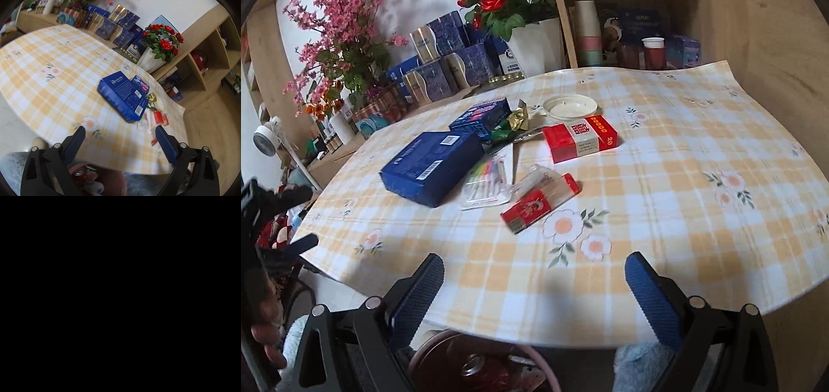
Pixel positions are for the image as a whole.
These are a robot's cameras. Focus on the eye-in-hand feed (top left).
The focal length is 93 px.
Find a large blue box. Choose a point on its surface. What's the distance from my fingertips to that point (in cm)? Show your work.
Where the fingertips would meet: at (119, 124), depth ≈ 13.1 cm
Large blue box: at (125, 96), depth ≈ 25.9 cm
Forward = object depth − fingertip depth = 25.9 − 13.1 = 12.8 cm
Right of the fingertips ≈ 1.5 cm
Down from the fingertips ≈ -4.5 cm
Straight-line distance = √(forward² + right² + down²) = √(12.8² + 1.5² + (-4.5)²) = 13.7 cm
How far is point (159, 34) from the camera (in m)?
0.42
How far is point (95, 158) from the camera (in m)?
0.16
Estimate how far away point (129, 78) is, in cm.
42.6
